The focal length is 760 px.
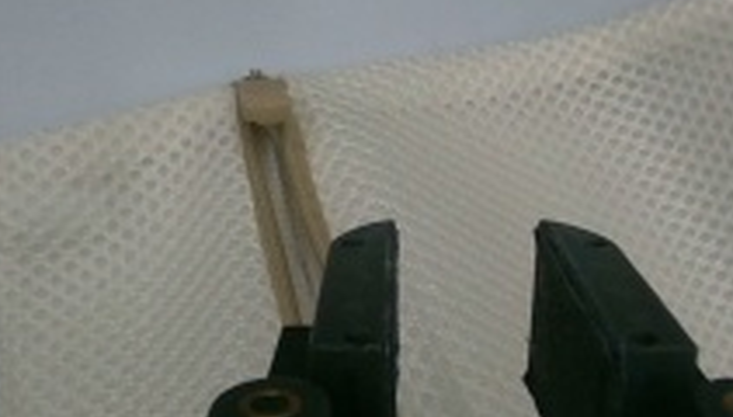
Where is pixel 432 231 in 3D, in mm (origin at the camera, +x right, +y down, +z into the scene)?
(16, 5, 178)

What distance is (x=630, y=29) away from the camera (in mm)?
190

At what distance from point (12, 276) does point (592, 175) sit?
137 millimetres

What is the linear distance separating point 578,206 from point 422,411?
0.063 m

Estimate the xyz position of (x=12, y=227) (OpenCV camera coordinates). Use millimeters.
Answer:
(-80, 4, 175)

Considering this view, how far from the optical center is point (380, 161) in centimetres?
18.4

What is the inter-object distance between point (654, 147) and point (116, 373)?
13.7 centimetres

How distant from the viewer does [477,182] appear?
0.184 metres

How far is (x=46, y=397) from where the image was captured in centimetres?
16.5

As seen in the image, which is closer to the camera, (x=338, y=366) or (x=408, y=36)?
(x=338, y=366)

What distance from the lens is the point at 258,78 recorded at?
0.186 metres

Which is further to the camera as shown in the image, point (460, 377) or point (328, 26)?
point (328, 26)

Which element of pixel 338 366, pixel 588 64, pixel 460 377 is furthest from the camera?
pixel 588 64

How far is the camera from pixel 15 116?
0.601 ft

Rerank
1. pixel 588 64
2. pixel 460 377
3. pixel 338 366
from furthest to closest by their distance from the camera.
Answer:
pixel 588 64
pixel 460 377
pixel 338 366

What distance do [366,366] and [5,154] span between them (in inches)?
5.43

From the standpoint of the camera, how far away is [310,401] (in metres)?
0.070

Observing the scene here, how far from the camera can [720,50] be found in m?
0.182

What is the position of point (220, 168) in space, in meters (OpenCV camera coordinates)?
(-0.034, -0.009, 0.181)

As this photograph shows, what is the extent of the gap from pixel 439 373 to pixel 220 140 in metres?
0.076

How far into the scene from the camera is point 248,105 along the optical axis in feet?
0.588

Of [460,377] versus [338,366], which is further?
[460,377]

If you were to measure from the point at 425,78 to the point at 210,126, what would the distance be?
5.6 centimetres
